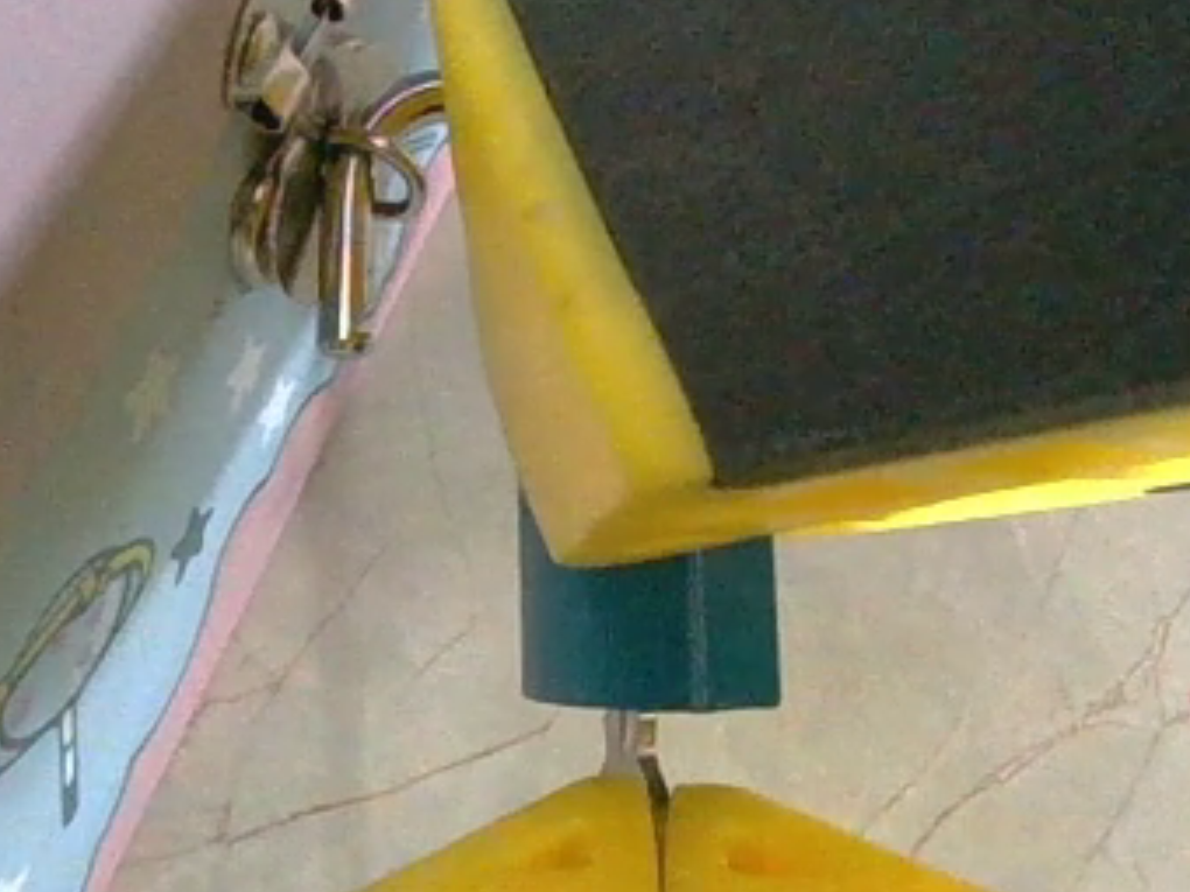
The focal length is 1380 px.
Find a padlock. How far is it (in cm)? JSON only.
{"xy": [649, 627], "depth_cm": 8.6}
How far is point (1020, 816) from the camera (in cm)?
13.1
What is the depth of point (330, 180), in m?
0.10
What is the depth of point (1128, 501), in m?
0.15
